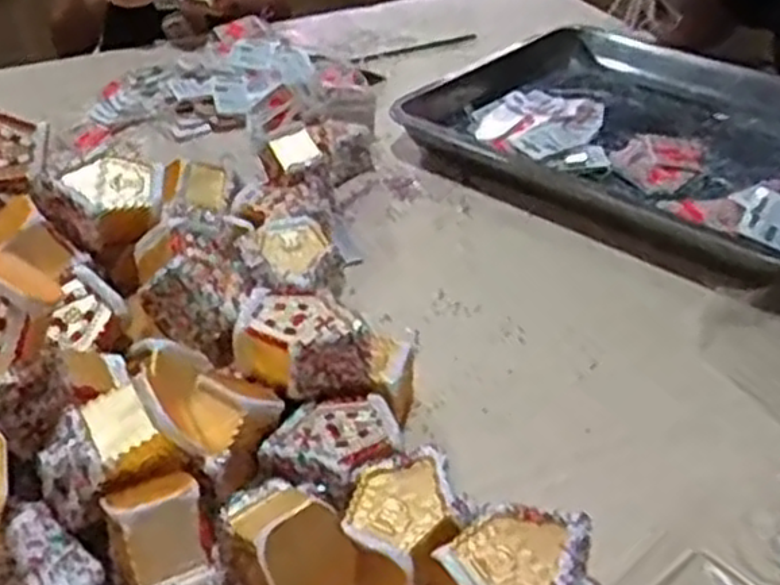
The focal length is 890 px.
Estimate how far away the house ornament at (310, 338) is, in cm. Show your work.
Opposite edges: (232, 345), (369, 345)
True size ≈ 8.7 cm
Apparent size = 369 − 232 = 137 px
Depth = focal length × true size / apparent size = 890 × 8.7 / 137 = 56.5 cm
